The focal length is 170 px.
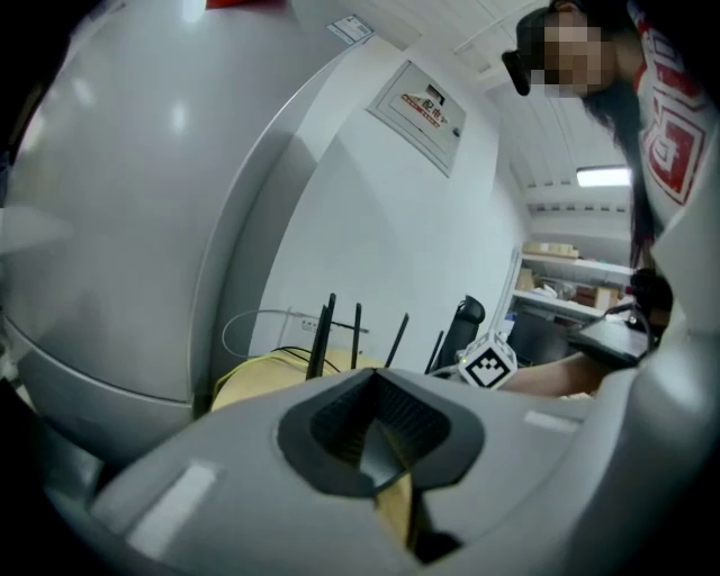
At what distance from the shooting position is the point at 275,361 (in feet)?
1.155

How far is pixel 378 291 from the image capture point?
0.626 metres

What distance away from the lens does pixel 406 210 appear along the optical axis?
605 millimetres

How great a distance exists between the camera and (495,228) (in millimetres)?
1261

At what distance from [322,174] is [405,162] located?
1.087 feet

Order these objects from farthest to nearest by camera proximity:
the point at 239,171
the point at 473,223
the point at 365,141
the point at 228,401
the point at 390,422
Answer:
1. the point at 473,223
2. the point at 365,141
3. the point at 228,401
4. the point at 239,171
5. the point at 390,422

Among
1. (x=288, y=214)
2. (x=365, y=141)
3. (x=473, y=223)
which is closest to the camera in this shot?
(x=365, y=141)

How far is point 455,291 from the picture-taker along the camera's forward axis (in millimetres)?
806

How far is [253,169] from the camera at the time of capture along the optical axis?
23.4 centimetres

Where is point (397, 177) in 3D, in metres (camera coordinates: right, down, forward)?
(0.122, -0.402, 0.563)

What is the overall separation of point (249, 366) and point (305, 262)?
0.323m

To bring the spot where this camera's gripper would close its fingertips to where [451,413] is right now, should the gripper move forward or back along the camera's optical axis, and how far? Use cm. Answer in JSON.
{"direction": "back", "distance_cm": 5.8}

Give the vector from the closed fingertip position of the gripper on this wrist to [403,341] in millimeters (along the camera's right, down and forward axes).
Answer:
(164, 199, 617)

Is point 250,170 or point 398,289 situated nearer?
point 250,170

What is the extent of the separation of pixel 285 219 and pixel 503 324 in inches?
77.94

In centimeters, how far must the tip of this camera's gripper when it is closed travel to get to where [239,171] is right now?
25.7

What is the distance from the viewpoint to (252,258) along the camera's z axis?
58.2 centimetres

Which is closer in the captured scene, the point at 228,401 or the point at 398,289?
the point at 228,401

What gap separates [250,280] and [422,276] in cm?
70.2

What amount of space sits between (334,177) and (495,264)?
1.578 metres

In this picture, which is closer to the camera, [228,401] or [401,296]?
[228,401]

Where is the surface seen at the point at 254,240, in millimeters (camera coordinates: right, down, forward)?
(-423, -173, 575)

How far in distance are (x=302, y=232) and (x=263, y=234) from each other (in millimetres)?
229

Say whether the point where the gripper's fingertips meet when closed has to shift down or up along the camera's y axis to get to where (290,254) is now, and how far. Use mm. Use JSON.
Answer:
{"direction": "up", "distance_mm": 145}

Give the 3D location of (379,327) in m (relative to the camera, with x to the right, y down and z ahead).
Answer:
(0.059, 0.171, 0.659)

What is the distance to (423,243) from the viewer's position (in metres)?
0.666

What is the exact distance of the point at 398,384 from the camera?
0.266ft
